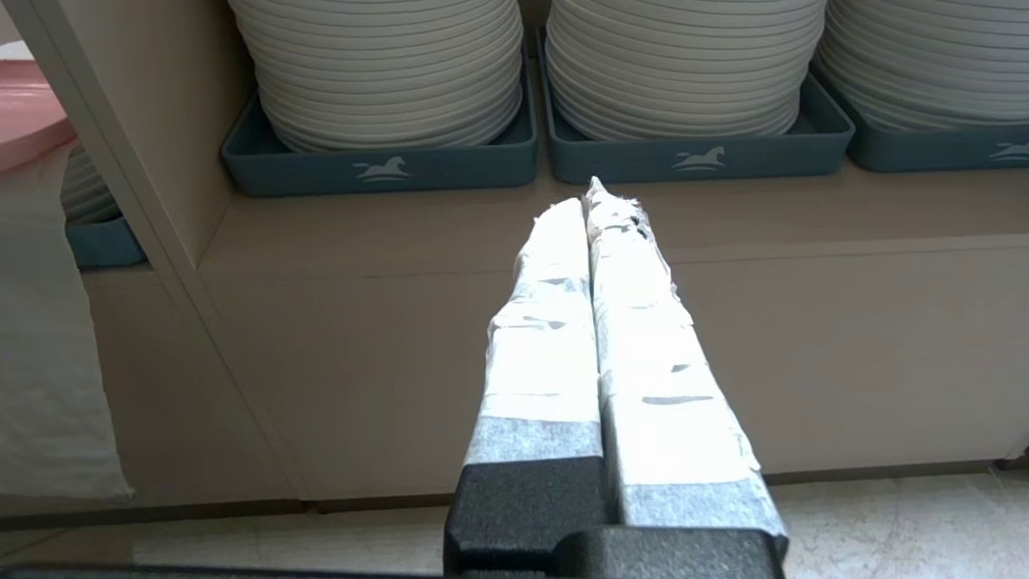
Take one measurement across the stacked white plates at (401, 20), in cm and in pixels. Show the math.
Physical size ≈ 22.0 cm
Edges: (238, 25), (521, 18)
Apparent size = √((521 − 238)² + (25 − 18)²) = 283 px
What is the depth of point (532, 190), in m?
0.517
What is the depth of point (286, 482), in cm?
64.6
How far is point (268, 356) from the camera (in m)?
0.514
